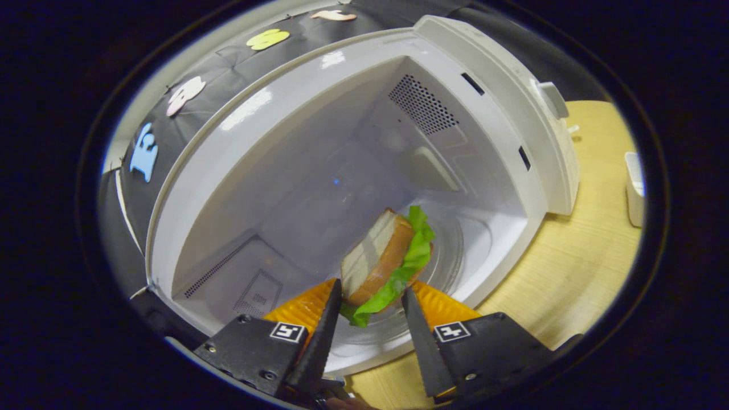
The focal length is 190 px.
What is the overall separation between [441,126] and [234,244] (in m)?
0.299

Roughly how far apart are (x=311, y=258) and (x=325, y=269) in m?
0.041

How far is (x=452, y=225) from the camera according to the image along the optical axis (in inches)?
7.75

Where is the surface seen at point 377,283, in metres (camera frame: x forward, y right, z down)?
(0.111, 0.007, 0.057)

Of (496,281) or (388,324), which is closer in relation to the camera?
(496,281)

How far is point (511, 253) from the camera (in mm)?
112

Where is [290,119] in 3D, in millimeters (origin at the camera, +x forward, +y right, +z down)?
(74, -37, -50)

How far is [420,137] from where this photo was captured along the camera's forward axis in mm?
159

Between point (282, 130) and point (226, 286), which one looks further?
point (226, 286)

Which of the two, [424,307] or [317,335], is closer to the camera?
[317,335]

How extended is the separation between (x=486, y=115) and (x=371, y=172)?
0.256 m

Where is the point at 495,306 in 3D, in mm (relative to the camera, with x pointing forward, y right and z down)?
(113, 121, 104)

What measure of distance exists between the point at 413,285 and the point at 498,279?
7.8 cm

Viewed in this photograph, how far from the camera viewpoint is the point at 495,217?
0.151m

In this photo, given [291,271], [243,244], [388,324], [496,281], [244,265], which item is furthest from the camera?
[291,271]

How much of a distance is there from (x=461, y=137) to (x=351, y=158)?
23.1 centimetres

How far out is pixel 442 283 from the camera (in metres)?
0.146

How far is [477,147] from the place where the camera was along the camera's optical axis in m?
0.110

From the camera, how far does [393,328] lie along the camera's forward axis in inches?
5.28

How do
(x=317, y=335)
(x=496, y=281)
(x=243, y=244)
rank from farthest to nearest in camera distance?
1. (x=243, y=244)
2. (x=496, y=281)
3. (x=317, y=335)

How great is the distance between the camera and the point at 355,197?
1.099ft

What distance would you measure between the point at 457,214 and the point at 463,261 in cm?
7.7

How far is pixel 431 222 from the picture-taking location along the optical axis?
0.234 metres
